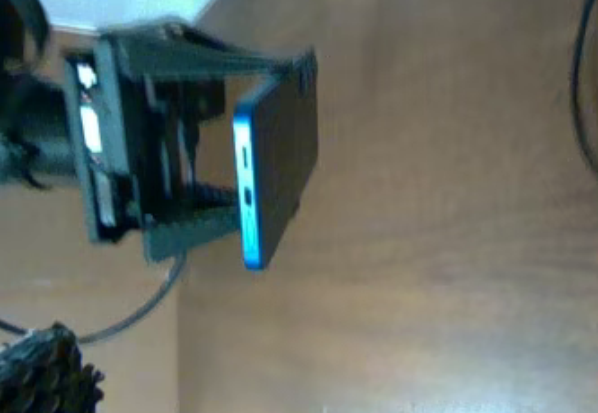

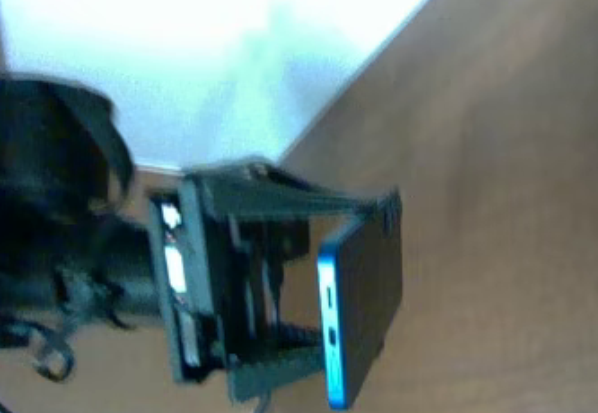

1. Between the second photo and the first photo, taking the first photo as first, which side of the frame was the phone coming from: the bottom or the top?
the top
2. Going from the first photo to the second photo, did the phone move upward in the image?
no
